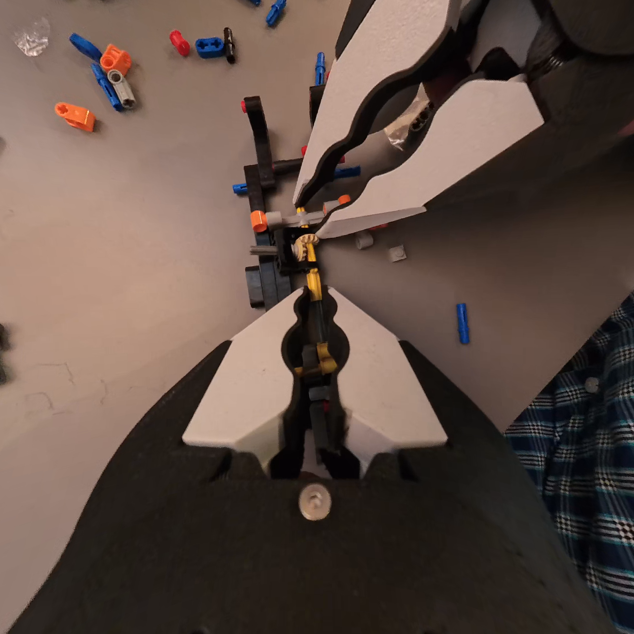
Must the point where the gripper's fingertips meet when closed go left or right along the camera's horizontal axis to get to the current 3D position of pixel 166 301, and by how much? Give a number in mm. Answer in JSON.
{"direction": "left", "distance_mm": 85}

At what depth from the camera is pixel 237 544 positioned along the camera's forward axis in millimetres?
44

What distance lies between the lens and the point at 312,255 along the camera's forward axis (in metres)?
0.148

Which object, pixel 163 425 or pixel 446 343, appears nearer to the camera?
pixel 163 425

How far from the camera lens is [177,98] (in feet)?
0.498

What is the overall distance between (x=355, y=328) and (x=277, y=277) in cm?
6.5

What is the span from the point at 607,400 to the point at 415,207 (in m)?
0.145

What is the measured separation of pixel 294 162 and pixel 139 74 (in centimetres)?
10.0

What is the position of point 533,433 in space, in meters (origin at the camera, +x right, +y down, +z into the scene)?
(0.149, 0.080, 0.183)

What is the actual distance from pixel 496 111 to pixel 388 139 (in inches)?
3.56

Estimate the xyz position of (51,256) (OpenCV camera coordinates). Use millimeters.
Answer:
(-144, -33, 144)

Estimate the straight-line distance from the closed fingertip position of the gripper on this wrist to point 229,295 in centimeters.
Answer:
5.0

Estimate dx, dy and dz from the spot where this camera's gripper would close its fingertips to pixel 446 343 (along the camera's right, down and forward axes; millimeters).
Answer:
(80, 32, 12)

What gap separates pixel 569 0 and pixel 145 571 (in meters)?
0.151

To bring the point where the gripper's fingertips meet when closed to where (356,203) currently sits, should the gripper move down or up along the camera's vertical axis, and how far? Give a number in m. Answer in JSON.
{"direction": "up", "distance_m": 0.037}

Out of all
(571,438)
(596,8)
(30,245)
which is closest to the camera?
(596,8)

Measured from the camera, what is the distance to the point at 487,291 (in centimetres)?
16.7

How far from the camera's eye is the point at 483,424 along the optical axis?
6.7 centimetres

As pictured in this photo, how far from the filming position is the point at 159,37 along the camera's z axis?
0.151 metres

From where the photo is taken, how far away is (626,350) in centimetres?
13.8

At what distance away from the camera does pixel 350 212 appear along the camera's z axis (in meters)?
0.125

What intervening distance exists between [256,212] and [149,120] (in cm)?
8.5

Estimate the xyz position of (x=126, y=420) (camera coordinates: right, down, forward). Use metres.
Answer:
(-0.105, 0.057, 0.146)

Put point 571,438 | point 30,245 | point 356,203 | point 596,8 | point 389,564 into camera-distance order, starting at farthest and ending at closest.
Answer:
point 571,438, point 30,245, point 356,203, point 596,8, point 389,564

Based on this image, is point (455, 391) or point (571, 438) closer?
point (455, 391)

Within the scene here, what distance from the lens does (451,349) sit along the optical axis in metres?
0.164
